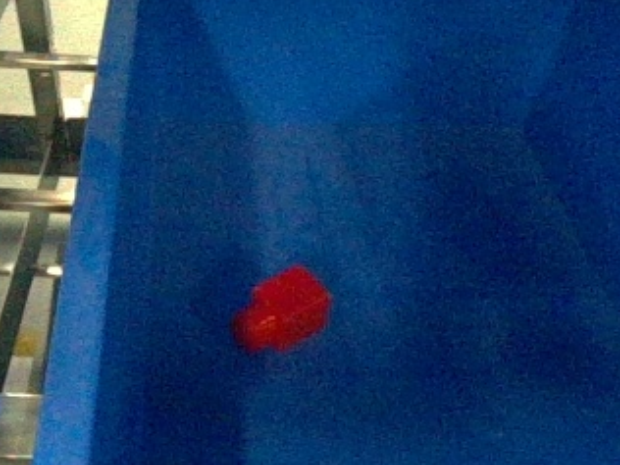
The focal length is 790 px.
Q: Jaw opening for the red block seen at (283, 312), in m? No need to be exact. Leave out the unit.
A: 0.04
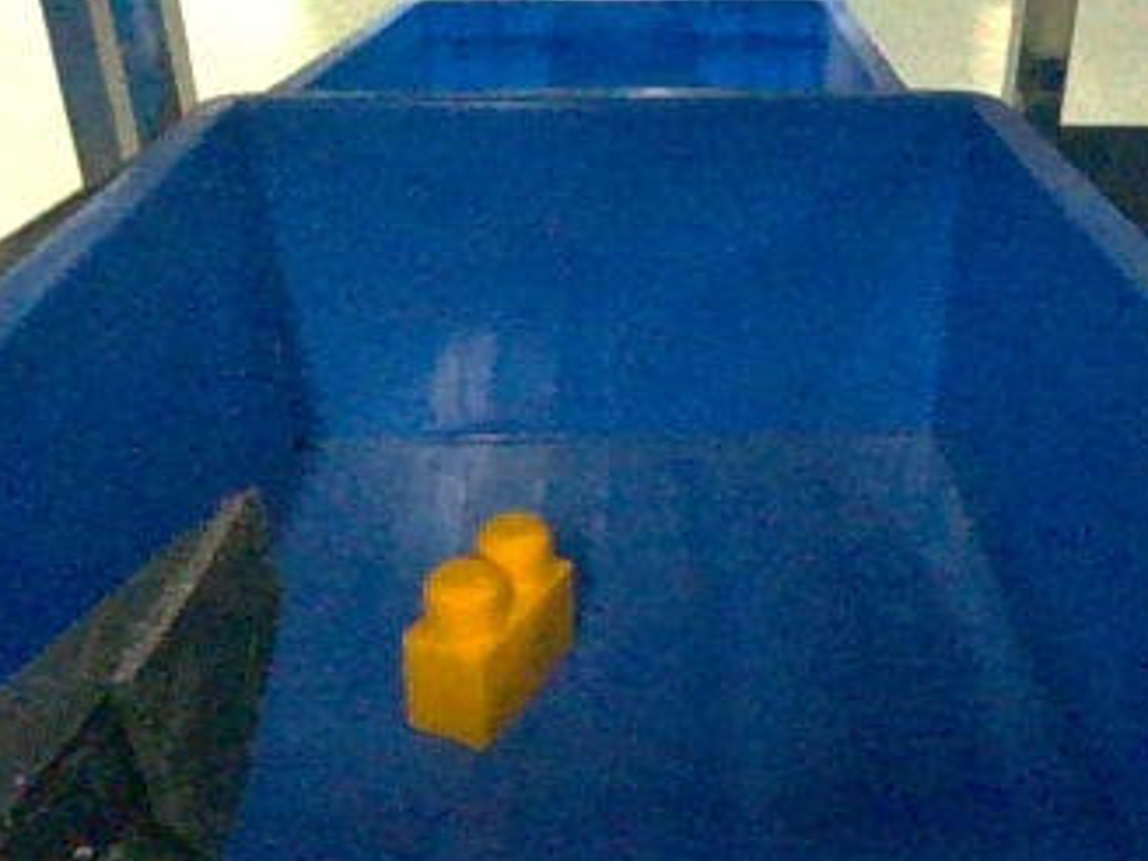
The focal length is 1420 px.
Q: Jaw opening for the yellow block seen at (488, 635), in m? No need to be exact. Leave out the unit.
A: 0.08
